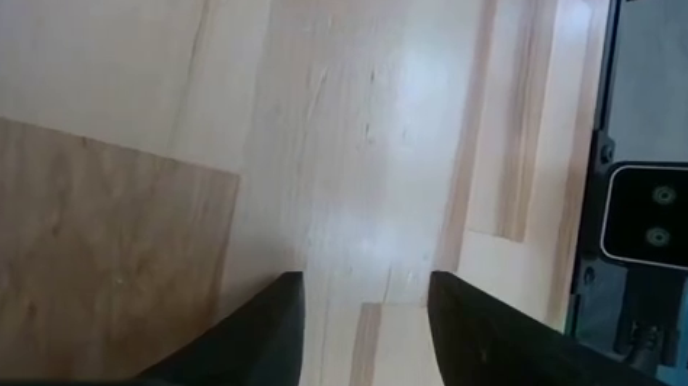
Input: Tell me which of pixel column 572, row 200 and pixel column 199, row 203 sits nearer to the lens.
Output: Looks like pixel column 199, row 203.
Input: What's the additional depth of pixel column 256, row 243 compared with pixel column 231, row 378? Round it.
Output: Close to 4 cm.
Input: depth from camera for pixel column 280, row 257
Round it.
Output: Depth: 11 cm.
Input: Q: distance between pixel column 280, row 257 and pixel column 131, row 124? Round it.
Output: roughly 4 cm
